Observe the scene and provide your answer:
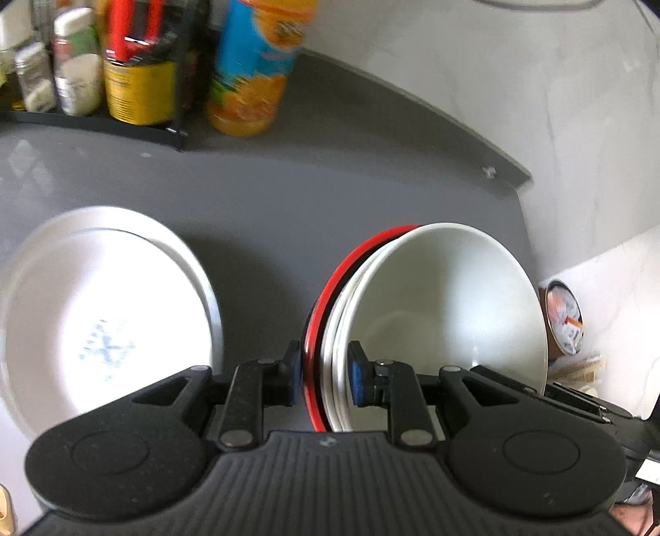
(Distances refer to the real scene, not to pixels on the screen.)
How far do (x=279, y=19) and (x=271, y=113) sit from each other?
13.4cm

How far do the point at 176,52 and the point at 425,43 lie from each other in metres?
0.339

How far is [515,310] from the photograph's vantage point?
0.607ft

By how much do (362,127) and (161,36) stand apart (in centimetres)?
31.0

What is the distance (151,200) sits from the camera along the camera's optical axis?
0.867ft

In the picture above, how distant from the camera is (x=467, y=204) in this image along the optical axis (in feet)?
1.482

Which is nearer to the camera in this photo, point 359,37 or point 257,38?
point 257,38

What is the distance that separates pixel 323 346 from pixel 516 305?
0.465 ft

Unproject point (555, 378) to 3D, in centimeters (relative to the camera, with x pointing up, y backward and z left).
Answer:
(-32.9, -72.9, -72.2)

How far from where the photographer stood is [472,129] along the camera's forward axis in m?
0.462

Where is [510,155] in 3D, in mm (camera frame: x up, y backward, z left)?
(237, -494, -365)

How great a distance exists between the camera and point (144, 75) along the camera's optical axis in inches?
7.92

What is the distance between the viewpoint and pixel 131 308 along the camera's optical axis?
21.9cm

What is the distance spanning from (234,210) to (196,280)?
107 millimetres

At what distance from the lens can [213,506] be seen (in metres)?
0.038

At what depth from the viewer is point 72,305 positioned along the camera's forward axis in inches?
7.79

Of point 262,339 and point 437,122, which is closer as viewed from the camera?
point 262,339

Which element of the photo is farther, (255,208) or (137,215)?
(255,208)

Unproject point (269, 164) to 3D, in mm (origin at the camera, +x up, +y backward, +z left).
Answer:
(126, -330, 65)

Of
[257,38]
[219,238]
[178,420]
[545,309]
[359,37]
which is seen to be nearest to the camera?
[178,420]

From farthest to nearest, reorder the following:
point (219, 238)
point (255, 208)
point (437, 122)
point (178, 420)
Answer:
point (437, 122), point (255, 208), point (219, 238), point (178, 420)

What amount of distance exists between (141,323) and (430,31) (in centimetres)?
49.3

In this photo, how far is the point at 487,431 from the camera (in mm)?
57
